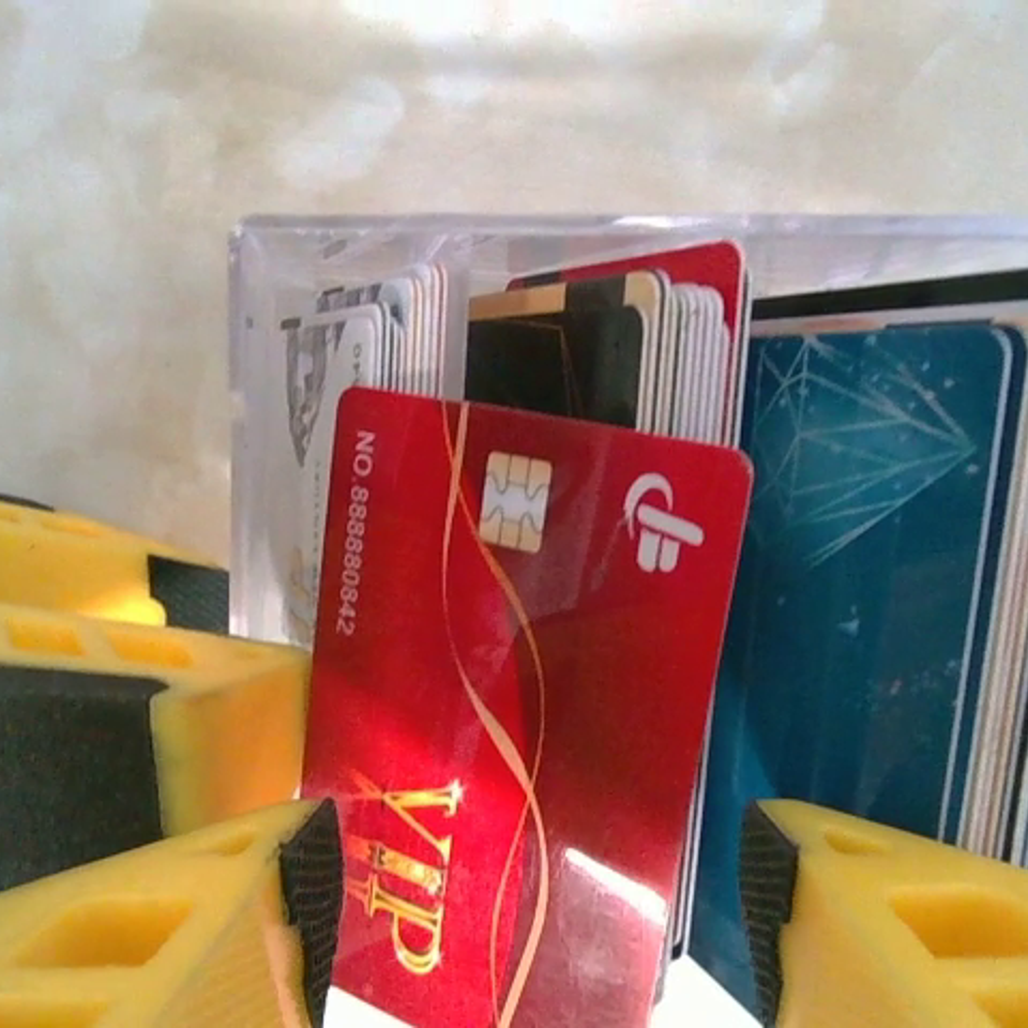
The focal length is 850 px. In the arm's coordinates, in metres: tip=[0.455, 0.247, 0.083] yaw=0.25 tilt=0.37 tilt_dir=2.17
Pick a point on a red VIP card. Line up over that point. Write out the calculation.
Red VIP card: at (515, 707)
Where the gripper would land: (549, 811)
Error right in the picture ≈ -0.004 m
Error up in the picture ≈ 0.011 m
Picture right, in the arm's axes = (cos(yaw), sin(yaw)) = (cos(0.25), sin(0.25)) = (0.969, 0.247)
Picture up, in the arm's axes = (-sin(yaw), cos(yaw)) = (-0.247, 0.969)
Move = error right × picture right + error up × picture up = -0.004 × (0.969, 0.247) + 0.011 × (-0.247, 0.969) = (-0.007, 0.010) m
New position = tip + move = (0.455, 0.247) + (-0.007, 0.010) = (0.448, 0.257) m
Length of the move = √((-0.007)² + 0.010²) = 0.012 m
Lined up already (within 0.02 m)? 0.012 < 0.02, so yes
